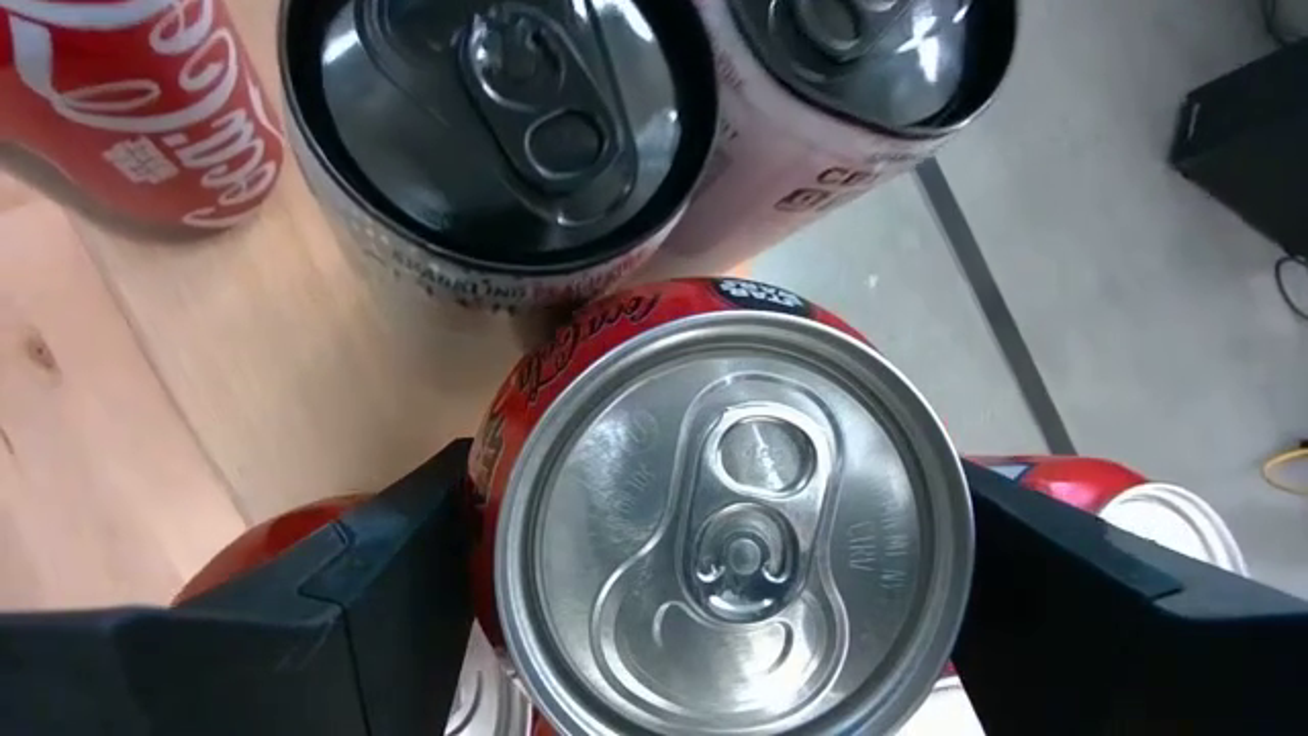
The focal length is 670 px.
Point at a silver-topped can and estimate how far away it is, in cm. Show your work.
Location: (505, 121)
Edges: (297, 154), (706, 154)
Span in pixels = 706 − 297 = 409 px
True span ≈ 5.1 cm
Depth = focal length × true span ÷ span in pixels = 670 × 5.1 ÷ 409 = 8.4 cm
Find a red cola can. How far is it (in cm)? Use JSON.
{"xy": [724, 544], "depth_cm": 7.4}
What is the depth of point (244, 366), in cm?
20.8
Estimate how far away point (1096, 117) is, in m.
1.758
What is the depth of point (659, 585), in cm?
7.3
